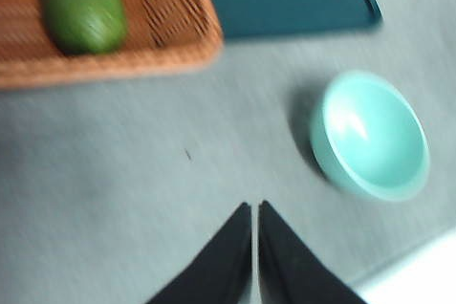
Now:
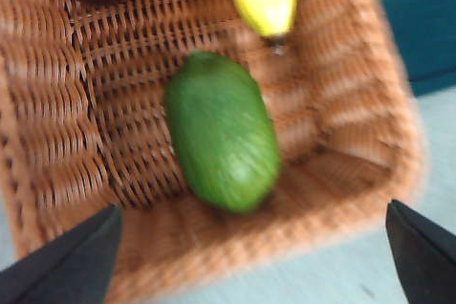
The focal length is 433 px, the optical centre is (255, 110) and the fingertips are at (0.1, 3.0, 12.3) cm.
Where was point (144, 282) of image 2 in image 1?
[18, 70]
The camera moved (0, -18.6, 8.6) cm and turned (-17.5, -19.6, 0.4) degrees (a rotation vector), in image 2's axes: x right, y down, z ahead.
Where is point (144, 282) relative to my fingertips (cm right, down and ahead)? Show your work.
In image 1: (18, 70)
Lens distortion: small
Corrected for the turn = (18, 70) rotated by (17.5, 19.6, -0.4) degrees = (176, -58)
Shift in y = -58 - 282 = -340 px
Pixels from centre = -58 - 110 = -168 px
Depth = (focal length · move down - pixels from centre · move ahead) / shift = (433 · (-18.6) - (-168) · 8.6) / (-340) = (-8053.8 - (-1444.8)) / (-340) = -6609 / (-340) = 19.4 cm
Right of the camera = (x - centre x) · depth / focal length = (144 - 255) · 19.4 / 433 = -5.0 cm
Down from the camera = (y - centre y) · depth / focal length = (282 - 110) · 19.4 / 433 = 7.7 cm
Offset = (right, down, depth) - fingertips = (-5.0, 7.7, 19.4) - (0.1, 3.0, 12.3) = (-5.1, 4.7, 7.1) cm
Between the fingers? no
